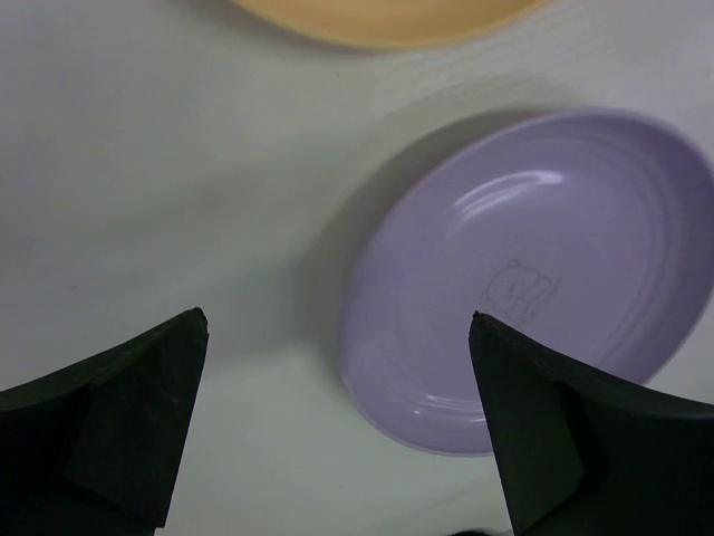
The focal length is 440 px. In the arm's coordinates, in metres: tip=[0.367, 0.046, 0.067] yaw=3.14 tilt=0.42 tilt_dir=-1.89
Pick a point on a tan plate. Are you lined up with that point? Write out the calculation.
Tan plate: pixel (355, 22)
Where the gripper would land: (328, 252)
Error right in the picture ≈ 0.011 m
Error up in the picture ≈ 0.092 m
Picture right, in the arm's axes = (cos(yaw), sin(yaw)) = (cos(3.14), sin(3.14)) = (-1.000, 0.002)
Picture up, in the arm's axes = (-sin(yaw), cos(yaw)) = (-0.002, -1.000)
Move = error right × picture right + error up × picture up = 0.011 × (-1.000, 0.002) + 0.092 × (-0.002, -1.000) = (-0.011, -0.092) m
Target = tip + move = (0.367, 0.046) + (-0.011, -0.092) = (0.356, -0.046) m
Distance to move = √((-0.011)² + (-0.092)²) = 0.093 m
Lined up (within 0.02 m)? 0.093 ≥ 0.02, so no
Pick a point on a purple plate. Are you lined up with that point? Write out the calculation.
Purple plate: pixel (566, 226)
Where the gripper would land: (328, 252)
Error right in the picture ≈ 0.117 m
Error up in the picture ≈ 0.005 m
Picture right, in the arm's axes = (cos(yaw), sin(yaw)) = (cos(3.14), sin(3.14)) = (-1.000, 0.002)
Picture up, in the arm's axes = (-sin(yaw), cos(yaw)) = (-0.002, -1.000)
Move = error right × picture right + error up × picture up = 0.117 × (-1.000, 0.002) + 0.005 × (-0.002, -1.000) = (-0.117, -0.005) m
Target = tip + move = (0.367, 0.046) + (-0.117, -0.005) = (0.250, 0.041) m
Distance to move = √((-0.117)² + (-0.005)²) = 0.117 m
Lined up (within 0.02 m)? 0.117 ≥ 0.02, so no
